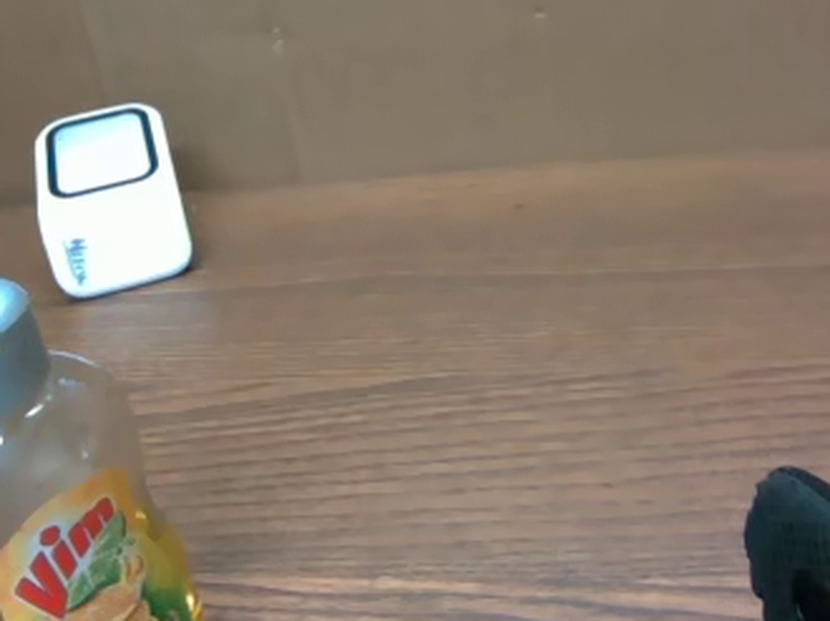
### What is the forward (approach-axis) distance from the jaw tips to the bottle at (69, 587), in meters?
0.082 meters along the approach axis.

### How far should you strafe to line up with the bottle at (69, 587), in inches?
Should be 3.1 inches to the left.

